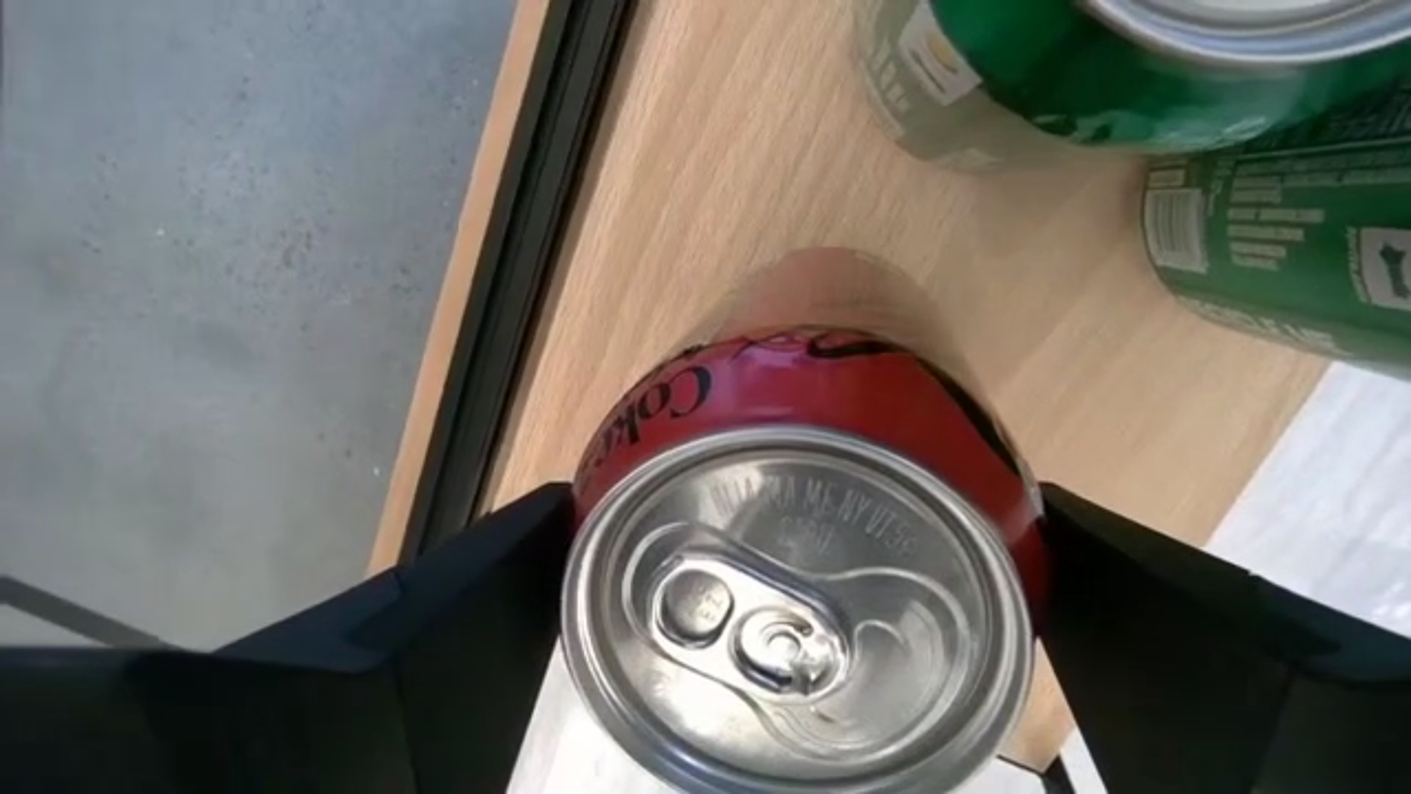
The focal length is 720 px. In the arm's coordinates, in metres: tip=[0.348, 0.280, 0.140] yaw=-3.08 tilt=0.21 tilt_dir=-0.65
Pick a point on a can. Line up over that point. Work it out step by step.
Can: pixel (805, 581)
Going straight down, the gripper lands at: (777, 528)
Gap right in the picture ≈ 0.005 m
Gap up in the picture ≈ 0.006 m (as if seen from straight overhead; perspective puts the point's pixel below the landing spot)
Picture right, in the arm's axes = (cos(yaw), sin(yaw)) = (cos(-3.08), sin(-3.08)) = (-0.998, -0.062)
Picture up, in the arm's axes = (-sin(yaw), cos(yaw)) = (0.062, -0.998)
Move = gap right × picture right + gap up × picture up = 0.005 × (-0.998, -0.062) + 0.006 × (0.062, -0.998) = (-0.005, -0.006) m
Goal = tip + move = (0.348, 0.280) + (-0.005, -0.006) = (0.343, 0.274) m
Distance to move = √((-0.005)² + (-0.006)²) = 0.008 m
Lined up to begin with (within 0.02 m)? 0.008 < 0.02, so yes
